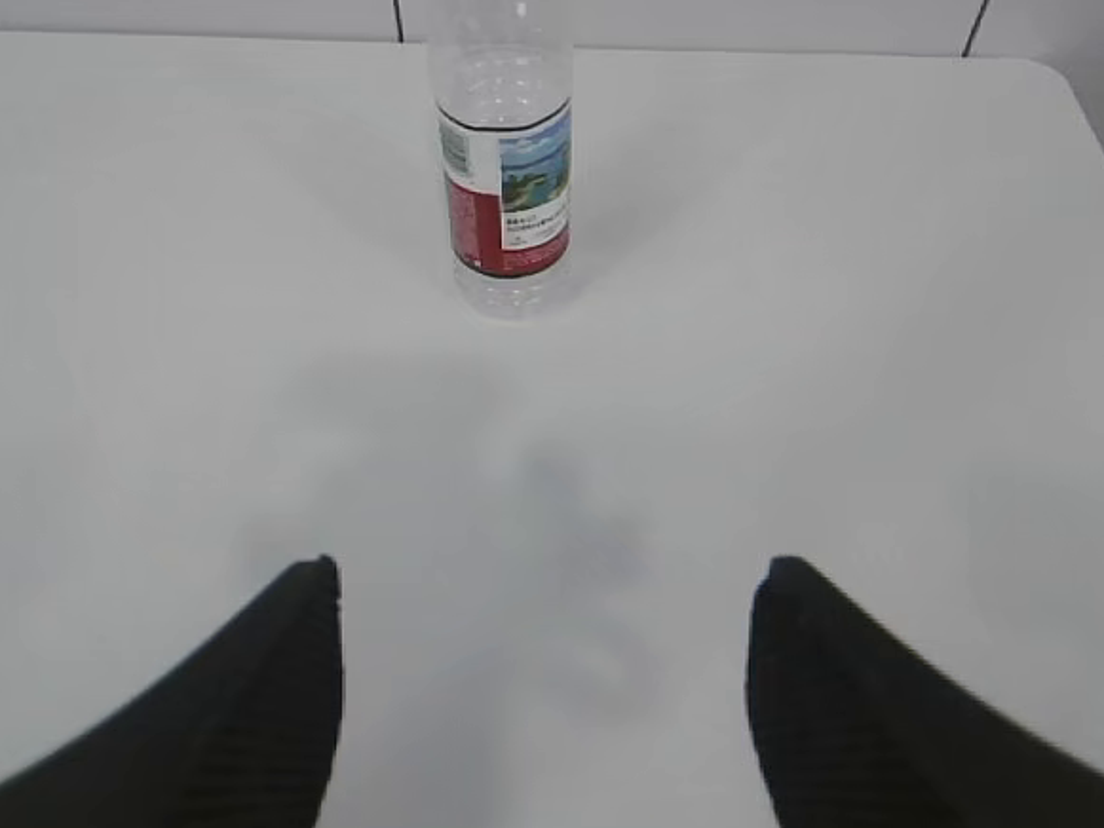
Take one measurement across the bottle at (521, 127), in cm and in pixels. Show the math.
True span ~ 5.9 cm
Endpoints: (437, 127), (571, 127)
Span in pixels = 571 - 437 = 134 px
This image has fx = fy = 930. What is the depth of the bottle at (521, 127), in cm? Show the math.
Distance from the camera = focal length * true span / span in pixels = 930 * 5.9 / 134 = 40.9 cm
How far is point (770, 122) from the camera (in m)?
0.61
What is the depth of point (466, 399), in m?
0.47
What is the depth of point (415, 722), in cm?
36.7
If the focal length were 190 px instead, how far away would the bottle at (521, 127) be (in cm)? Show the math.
Distance from the camera = focal length * true span / span in pixels = 190 * 5.9 / 134 = 8.4 cm
